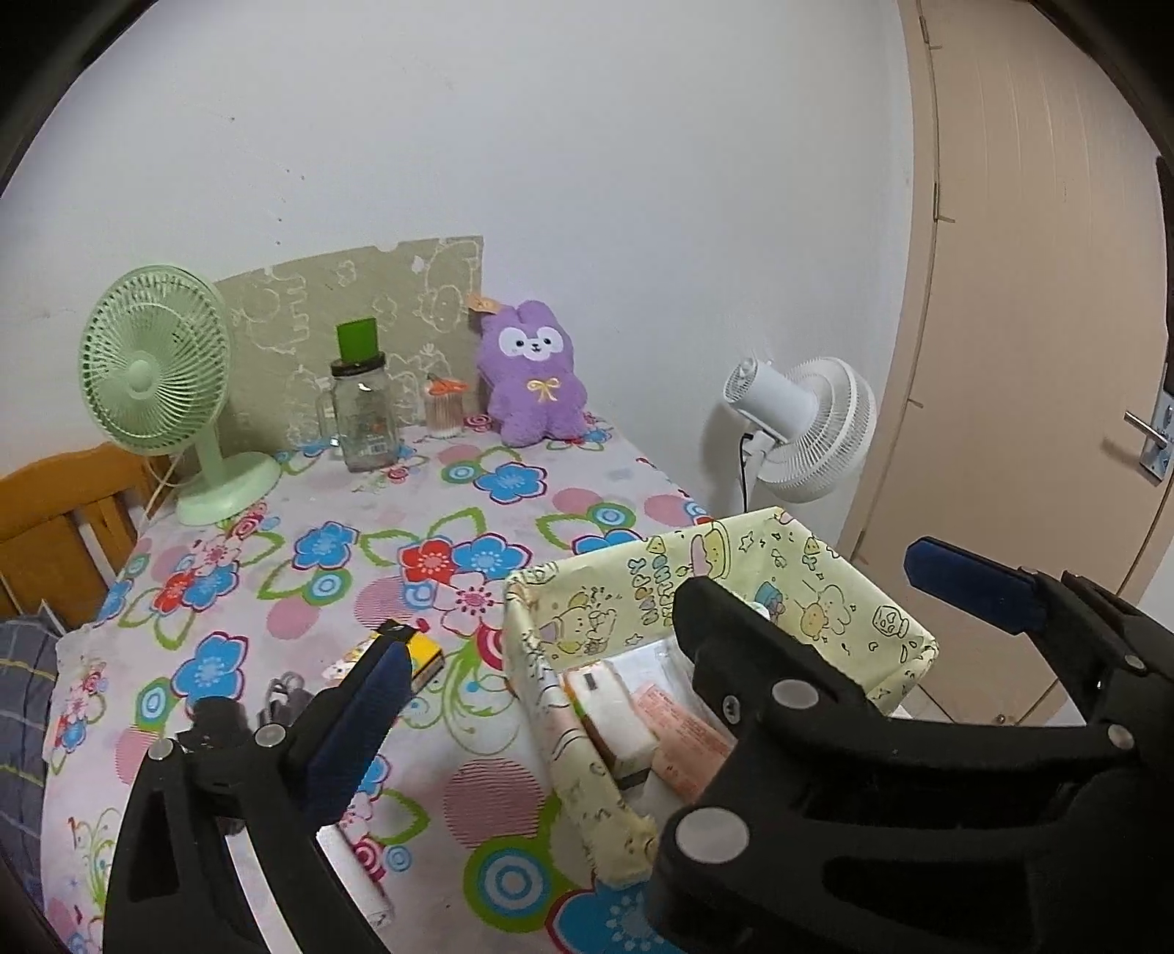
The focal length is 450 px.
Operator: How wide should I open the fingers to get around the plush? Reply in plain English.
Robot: About 11.9 centimetres across.
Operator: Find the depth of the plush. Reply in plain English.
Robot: I'd say 57.4 centimetres.
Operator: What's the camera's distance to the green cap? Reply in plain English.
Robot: It's roughly 45.2 centimetres from the lens.
